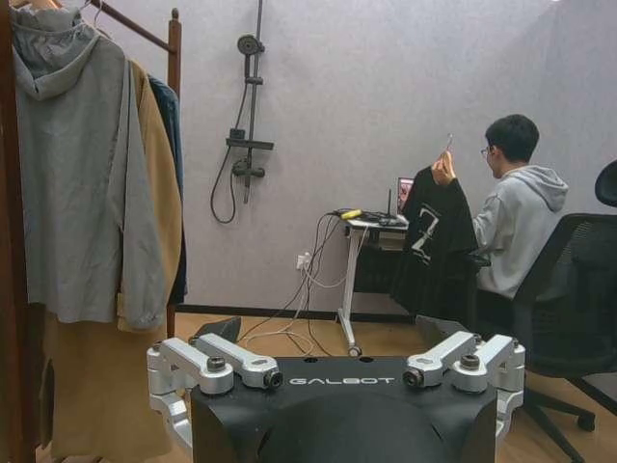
pixel column 564, row 177 depth estimate = 2.2m
closer one (pixel column 409, row 90, the bench at column 372, row 223) = The bench at column 372, row 223
pixel column 308, row 200 z distance from camera = 2.4m
